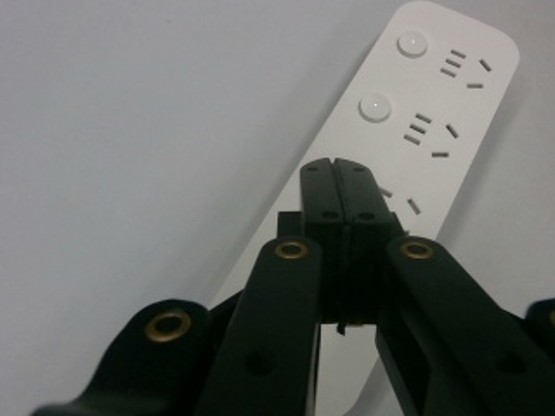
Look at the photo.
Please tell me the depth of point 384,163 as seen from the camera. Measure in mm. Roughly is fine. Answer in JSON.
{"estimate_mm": 165}
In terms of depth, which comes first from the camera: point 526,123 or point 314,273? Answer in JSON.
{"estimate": "point 314,273"}
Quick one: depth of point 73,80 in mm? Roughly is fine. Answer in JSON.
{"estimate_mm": 231}
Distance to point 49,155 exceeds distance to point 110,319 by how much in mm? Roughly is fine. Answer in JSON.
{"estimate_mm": 32}
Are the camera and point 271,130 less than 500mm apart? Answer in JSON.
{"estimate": true}
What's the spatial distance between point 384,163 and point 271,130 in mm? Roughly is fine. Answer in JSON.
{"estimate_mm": 71}
